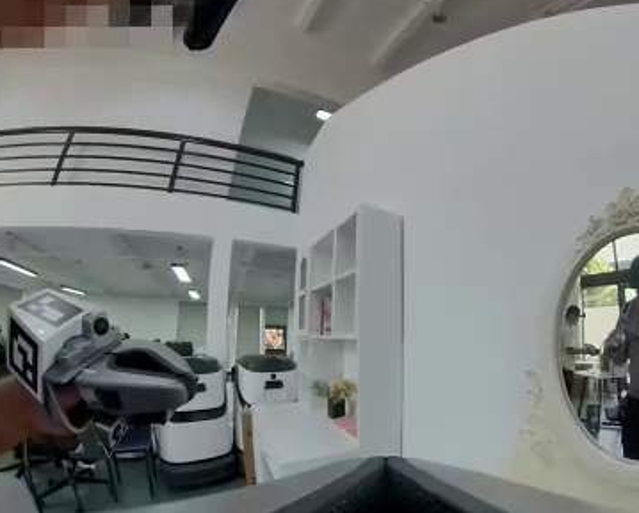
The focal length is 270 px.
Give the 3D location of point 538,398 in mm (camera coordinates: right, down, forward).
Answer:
(610, 384, 523)

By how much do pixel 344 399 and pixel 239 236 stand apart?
8.224ft

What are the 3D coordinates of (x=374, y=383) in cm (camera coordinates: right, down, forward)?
(24.1, 59.2, 114.3)

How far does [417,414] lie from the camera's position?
1048 millimetres

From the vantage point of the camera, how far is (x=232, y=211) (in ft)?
11.48

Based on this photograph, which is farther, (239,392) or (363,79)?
(363,79)

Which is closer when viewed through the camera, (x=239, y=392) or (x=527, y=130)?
(x=527, y=130)

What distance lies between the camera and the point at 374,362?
1170 mm

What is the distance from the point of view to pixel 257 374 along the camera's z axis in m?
2.27

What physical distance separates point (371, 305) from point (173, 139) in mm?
3739

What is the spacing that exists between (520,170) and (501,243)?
0.899 feet

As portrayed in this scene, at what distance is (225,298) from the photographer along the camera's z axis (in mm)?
3113

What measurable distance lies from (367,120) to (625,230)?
79.68 inches

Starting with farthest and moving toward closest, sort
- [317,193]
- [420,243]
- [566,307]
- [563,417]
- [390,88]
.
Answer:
[317,193] → [390,88] → [420,243] → [566,307] → [563,417]

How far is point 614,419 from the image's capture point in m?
0.32

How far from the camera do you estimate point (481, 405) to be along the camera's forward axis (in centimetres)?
73.8

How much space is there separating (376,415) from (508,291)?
2.739 ft

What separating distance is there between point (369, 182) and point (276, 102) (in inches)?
145.17

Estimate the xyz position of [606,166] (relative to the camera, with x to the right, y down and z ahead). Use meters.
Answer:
(0.752, -0.308, 0.488)

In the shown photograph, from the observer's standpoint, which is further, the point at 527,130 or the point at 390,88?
the point at 390,88

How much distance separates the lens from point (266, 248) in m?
3.63

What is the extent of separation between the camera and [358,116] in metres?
2.32

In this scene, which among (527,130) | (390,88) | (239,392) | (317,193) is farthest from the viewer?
(317,193)
